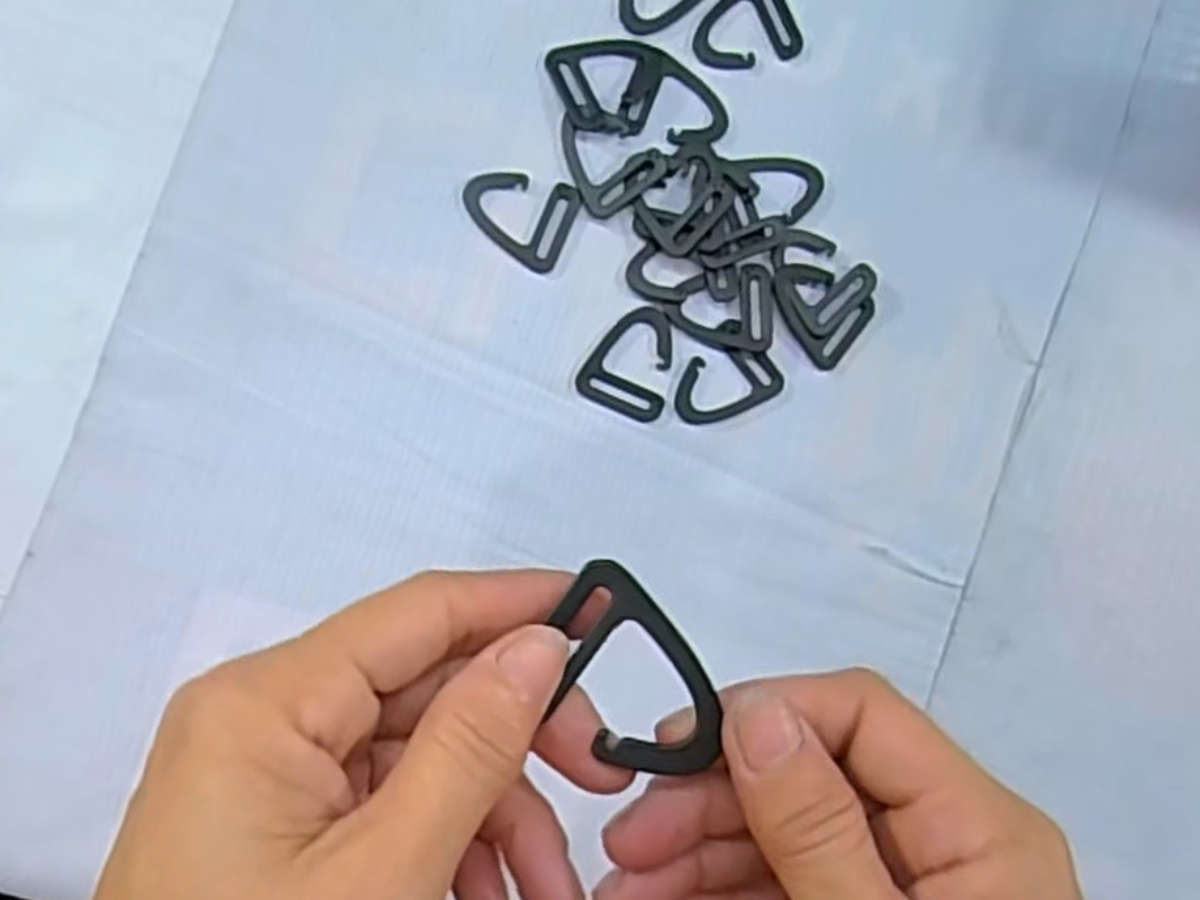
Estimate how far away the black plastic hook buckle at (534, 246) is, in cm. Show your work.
Edge pixels: (462, 191), (568, 236)
Actual span ≈ 4.5 cm
Span in the image = √((568 - 462)² + (236 - 191)²) = 115 px
Focal length ≈ 1040 px
Distance from the camera = focal length · actual span / span in the image = 1040 · 4.5 / 115 = 40.7 cm
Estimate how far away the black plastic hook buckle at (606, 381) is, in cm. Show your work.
Edge pixels: (643, 306), (643, 423)
Actual span ≈ 4.7 cm
Span in the image = 423 - 306 = 117 px
Distance from the camera = focal length · actual span / span in the image = 1040 · 4.7 / 117 = 41.8 cm
